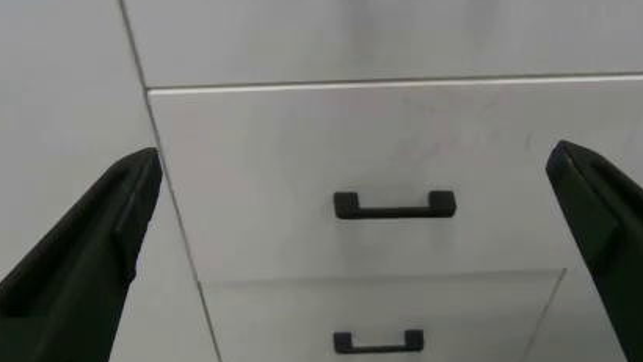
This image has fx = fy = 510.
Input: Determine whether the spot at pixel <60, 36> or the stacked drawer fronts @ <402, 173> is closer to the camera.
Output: spot at pixel <60, 36>
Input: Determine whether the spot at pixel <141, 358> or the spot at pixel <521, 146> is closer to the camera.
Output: spot at pixel <521, 146>
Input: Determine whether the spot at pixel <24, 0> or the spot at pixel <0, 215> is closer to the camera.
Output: spot at pixel <24, 0>
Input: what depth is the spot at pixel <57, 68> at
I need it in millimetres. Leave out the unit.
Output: 358
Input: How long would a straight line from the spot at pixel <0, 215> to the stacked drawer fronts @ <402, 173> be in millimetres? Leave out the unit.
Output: 348
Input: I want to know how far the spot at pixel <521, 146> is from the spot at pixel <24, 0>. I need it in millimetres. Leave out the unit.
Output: 370
